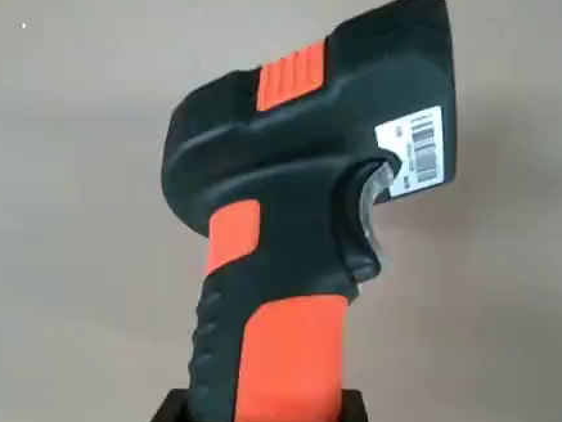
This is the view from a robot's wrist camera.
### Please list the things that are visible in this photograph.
The photograph shows a handheld scanner with a label on it, a plain surface behind it, and dark parts at the bottom edge that appear to be a gripper.

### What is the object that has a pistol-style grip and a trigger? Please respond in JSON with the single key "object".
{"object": "handheld scanner"}

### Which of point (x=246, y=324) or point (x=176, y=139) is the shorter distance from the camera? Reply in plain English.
It's point (x=246, y=324).

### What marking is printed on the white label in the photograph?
The white label bears a black barcode along with some small printed text.

